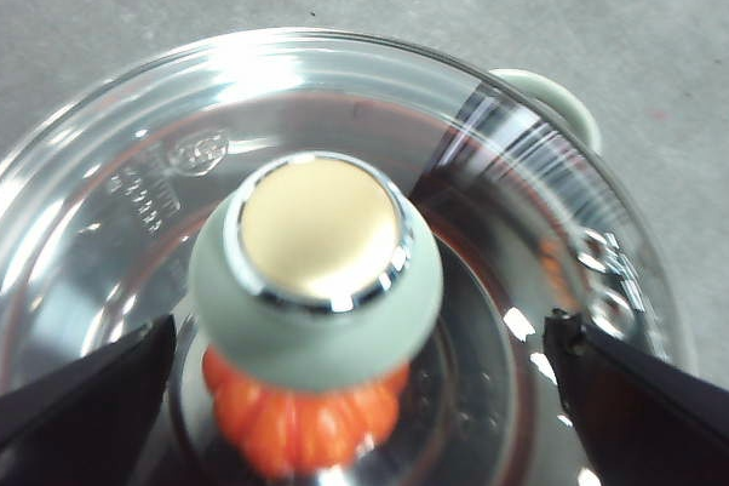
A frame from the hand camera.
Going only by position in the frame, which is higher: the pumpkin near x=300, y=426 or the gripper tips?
the gripper tips
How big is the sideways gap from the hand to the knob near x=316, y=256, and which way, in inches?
0.4 in to the left
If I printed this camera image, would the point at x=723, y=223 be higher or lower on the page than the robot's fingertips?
higher
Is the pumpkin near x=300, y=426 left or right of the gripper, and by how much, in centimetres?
2.3 cm to the left
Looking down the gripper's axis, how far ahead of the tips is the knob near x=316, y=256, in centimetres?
1.0 cm
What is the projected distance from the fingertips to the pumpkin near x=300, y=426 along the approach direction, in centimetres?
5.1 cm
